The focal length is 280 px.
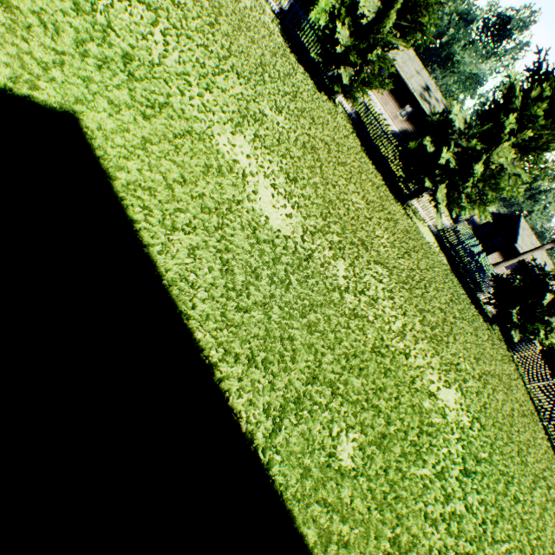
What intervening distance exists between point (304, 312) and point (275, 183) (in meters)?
2.87

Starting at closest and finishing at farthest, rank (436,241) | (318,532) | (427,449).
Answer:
(318,532)
(427,449)
(436,241)

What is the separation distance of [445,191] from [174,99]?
12.3m

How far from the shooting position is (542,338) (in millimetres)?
16406

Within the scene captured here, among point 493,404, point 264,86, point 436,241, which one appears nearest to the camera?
point 264,86

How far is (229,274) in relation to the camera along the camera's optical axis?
3559mm

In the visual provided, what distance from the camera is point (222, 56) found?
23.0ft

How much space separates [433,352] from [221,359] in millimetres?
6837

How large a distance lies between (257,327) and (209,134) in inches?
137

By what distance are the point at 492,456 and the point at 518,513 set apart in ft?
3.66

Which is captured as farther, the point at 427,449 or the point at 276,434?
the point at 427,449

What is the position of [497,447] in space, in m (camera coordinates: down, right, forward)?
(4.64, 5.98, 7.55)

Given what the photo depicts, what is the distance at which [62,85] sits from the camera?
309cm

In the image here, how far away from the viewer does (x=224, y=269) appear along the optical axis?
3568mm

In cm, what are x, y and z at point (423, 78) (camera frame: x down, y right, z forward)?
(-2412, 1771, 3362)

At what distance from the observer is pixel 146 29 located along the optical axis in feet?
16.2

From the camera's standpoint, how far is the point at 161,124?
4.02 metres

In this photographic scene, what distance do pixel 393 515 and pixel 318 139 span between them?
32.6ft

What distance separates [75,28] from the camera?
3646 millimetres

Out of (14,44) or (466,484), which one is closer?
(14,44)

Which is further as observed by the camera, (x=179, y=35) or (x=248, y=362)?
(x=179, y=35)

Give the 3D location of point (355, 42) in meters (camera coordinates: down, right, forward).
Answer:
(-10.04, 3.31, 11.84)

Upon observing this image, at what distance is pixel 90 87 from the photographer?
11.2ft
